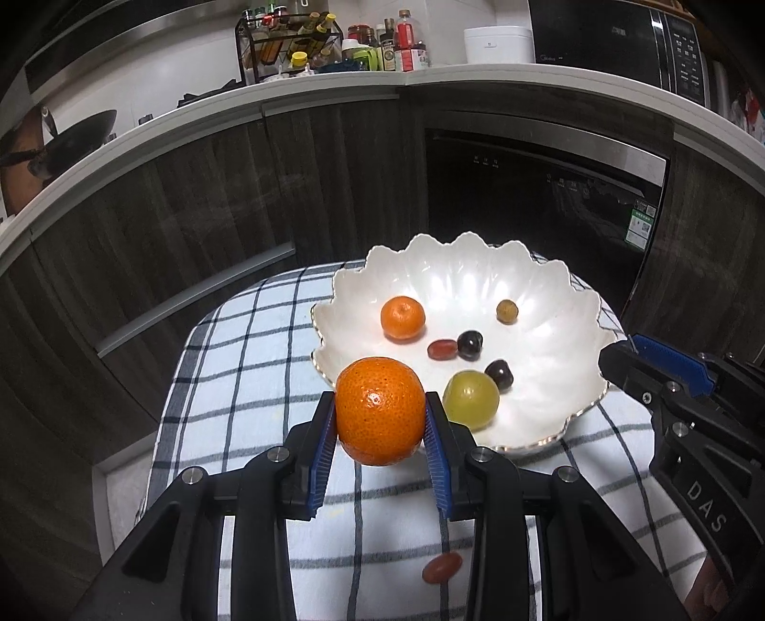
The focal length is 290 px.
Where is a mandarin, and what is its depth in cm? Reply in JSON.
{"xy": [378, 393], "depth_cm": 10.2}
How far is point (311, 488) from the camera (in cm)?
6.9
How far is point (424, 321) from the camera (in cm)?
30.7
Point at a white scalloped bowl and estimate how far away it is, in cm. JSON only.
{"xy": [556, 339], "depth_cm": 27.4}
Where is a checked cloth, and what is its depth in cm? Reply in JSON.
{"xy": [245, 382], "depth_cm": 29.3}
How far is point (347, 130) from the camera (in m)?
0.588
